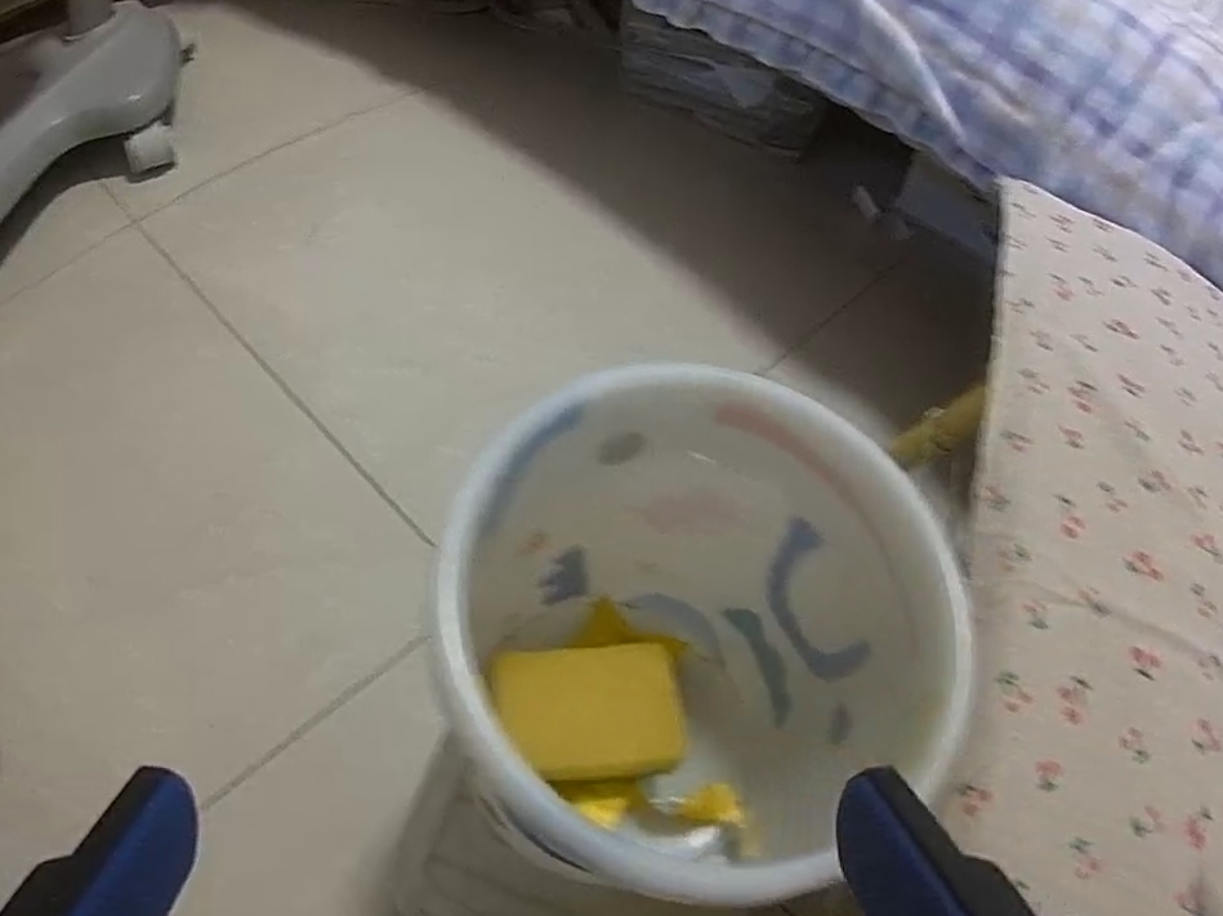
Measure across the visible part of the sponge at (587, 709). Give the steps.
True size ≈ 6.1 cm
Edge pixels: (583, 649), (592, 780)
Size in pixels = √((592 − 583)² + (780 − 649)²) = 131 px
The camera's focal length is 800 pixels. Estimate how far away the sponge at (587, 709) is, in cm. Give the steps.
Depth = focal length × true size ÷ size in pixels = 800 × 6.1 ÷ 131 = 37.3 cm
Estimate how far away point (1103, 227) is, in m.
0.36
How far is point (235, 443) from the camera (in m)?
0.62
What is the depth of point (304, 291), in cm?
70.6
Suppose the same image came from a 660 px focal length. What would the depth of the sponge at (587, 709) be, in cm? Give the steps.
Depth = focal length × true size ÷ size in pixels = 660 × 6.1 ÷ 131 = 30.7 cm
